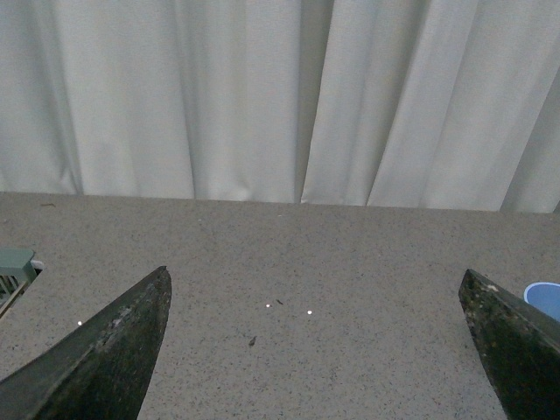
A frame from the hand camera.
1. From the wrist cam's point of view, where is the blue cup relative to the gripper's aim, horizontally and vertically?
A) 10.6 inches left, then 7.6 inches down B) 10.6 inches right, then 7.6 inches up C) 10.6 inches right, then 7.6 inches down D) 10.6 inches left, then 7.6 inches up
C
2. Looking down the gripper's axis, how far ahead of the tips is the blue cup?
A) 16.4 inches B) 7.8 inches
B
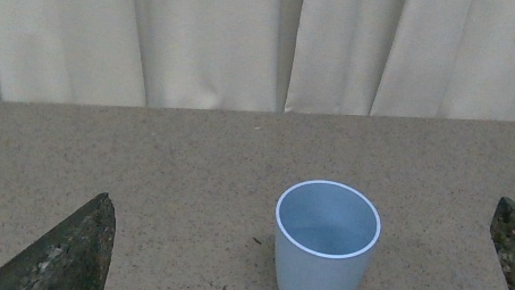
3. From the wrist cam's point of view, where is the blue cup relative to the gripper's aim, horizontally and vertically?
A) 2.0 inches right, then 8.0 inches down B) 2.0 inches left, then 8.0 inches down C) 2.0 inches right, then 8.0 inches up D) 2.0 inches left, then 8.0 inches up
A
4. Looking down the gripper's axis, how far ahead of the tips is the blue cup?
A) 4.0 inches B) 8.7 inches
B
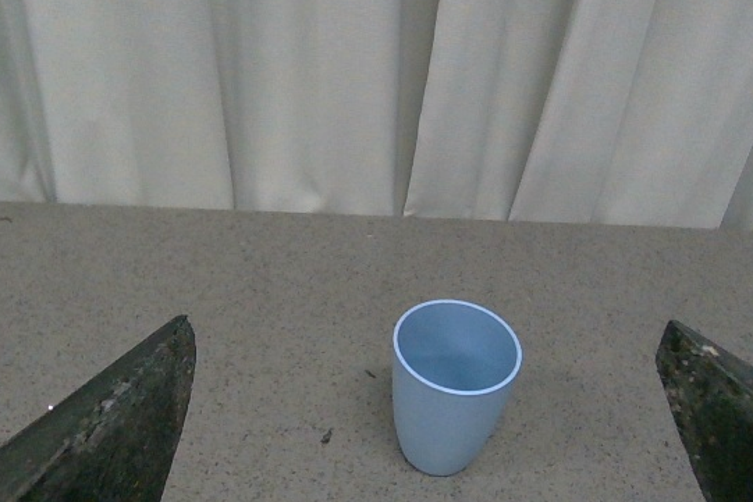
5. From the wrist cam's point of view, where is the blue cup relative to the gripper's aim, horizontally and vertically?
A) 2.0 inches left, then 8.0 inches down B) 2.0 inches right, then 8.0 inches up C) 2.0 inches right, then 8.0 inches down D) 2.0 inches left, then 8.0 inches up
C
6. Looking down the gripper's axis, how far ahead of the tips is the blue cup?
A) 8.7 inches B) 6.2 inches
A
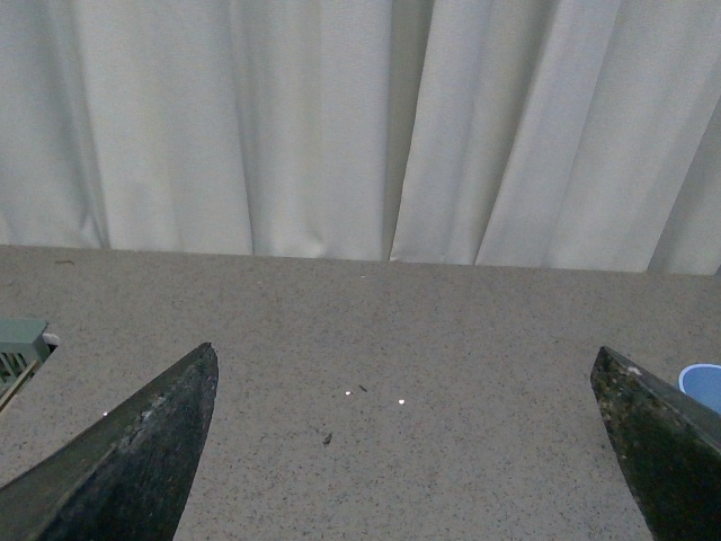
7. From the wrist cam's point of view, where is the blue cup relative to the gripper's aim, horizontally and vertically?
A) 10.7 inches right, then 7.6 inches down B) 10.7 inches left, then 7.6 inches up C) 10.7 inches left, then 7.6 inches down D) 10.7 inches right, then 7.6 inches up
A
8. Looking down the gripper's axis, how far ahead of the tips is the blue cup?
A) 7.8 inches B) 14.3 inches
A
